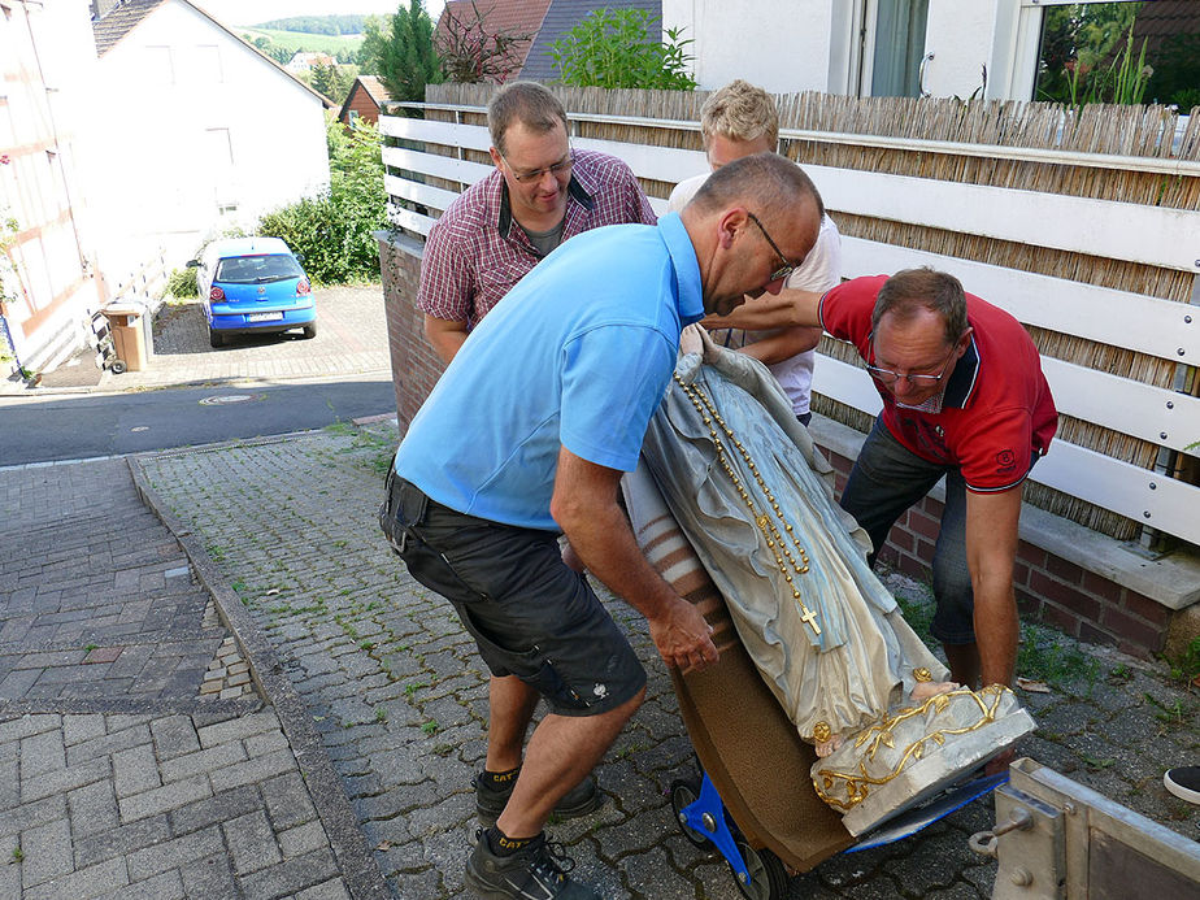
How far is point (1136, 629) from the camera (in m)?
3.789
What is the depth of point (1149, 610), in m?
3.701
